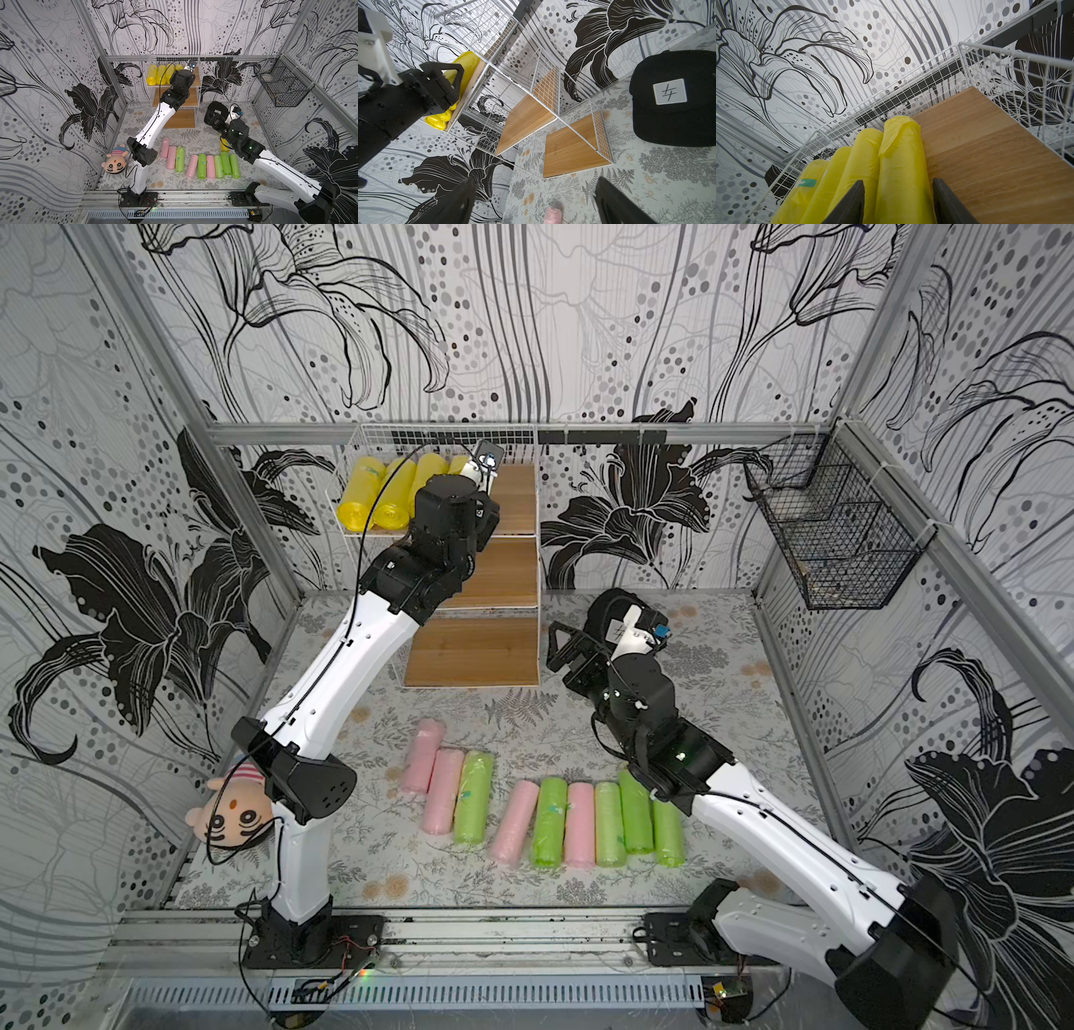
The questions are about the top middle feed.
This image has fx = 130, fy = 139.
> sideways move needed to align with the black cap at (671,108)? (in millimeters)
right 312 millimeters
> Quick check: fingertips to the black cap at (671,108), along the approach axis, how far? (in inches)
7.9 inches
